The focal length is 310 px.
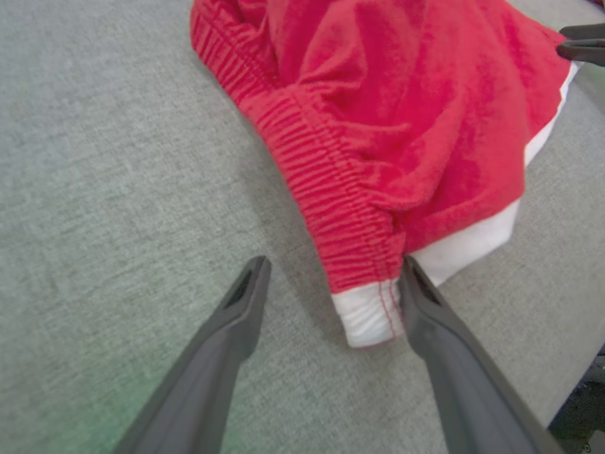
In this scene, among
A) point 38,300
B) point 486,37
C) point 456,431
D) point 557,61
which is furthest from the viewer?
point 557,61

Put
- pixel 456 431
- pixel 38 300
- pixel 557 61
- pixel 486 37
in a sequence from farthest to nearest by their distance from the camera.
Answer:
pixel 557 61
pixel 486 37
pixel 38 300
pixel 456 431

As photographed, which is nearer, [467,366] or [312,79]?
[467,366]

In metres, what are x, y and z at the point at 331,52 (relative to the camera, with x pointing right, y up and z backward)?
(0.008, 0.051, -0.088)

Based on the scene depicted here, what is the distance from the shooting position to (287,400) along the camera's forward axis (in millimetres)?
87

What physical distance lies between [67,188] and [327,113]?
0.267 feet

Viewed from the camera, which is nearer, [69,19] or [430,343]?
[430,343]

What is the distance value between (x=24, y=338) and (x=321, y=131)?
90 mm

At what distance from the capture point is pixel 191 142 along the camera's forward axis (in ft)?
0.360

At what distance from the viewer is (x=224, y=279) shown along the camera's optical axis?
0.301 feet

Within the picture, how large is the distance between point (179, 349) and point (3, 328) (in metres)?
0.043

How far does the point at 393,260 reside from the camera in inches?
3.34

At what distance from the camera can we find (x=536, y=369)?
0.113m

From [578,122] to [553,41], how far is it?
6.5 centimetres

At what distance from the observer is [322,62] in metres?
0.089

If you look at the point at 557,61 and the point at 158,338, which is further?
the point at 557,61

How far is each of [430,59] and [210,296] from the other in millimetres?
101

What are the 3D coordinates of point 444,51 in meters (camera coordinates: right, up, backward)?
(0.047, 0.059, -0.098)

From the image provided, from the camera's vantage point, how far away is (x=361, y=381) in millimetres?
93

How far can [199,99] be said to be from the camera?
0.391 ft

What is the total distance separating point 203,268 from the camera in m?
0.092

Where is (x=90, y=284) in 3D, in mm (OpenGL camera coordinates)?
(-56, -15, -85)

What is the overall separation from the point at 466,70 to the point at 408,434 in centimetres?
12.0
